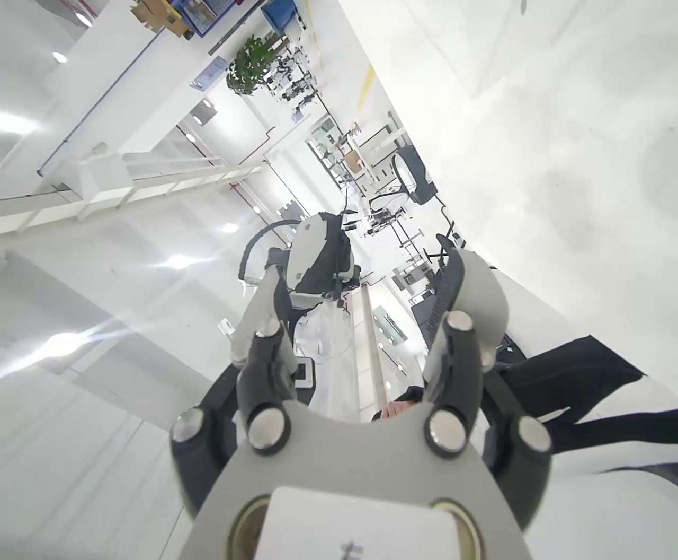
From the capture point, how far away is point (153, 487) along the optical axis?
12.502 feet

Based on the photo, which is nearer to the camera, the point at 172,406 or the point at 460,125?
the point at 460,125

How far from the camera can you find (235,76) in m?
4.45

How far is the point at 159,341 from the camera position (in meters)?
4.45

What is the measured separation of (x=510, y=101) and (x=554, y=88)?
0.04 metres

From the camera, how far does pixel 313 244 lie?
0.17 metres

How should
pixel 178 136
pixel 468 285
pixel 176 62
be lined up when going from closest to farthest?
pixel 468 285 → pixel 176 62 → pixel 178 136

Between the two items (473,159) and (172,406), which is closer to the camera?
(473,159)

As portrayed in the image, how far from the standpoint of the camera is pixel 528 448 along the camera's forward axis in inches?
2.44

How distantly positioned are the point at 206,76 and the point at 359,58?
322.9 centimetres

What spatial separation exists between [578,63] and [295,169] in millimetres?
6798

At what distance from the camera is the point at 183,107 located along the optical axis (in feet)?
14.29

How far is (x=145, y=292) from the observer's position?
15.136 feet

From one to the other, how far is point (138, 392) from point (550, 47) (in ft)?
19.78

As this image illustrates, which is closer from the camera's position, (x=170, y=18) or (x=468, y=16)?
(x=468, y=16)

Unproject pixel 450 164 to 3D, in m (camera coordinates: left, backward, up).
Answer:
(-0.128, -0.331, 0.136)

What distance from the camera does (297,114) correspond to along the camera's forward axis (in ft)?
19.20

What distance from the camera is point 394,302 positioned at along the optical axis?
5927 millimetres

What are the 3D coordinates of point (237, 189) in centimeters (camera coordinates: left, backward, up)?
(361.7, -696.7, 215.1)

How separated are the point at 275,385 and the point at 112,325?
6.03 metres

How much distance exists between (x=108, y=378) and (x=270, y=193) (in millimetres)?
5194

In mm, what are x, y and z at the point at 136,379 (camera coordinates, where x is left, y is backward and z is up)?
(3886, -4114, -2048)

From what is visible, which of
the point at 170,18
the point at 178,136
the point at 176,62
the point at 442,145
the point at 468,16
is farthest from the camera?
the point at 178,136
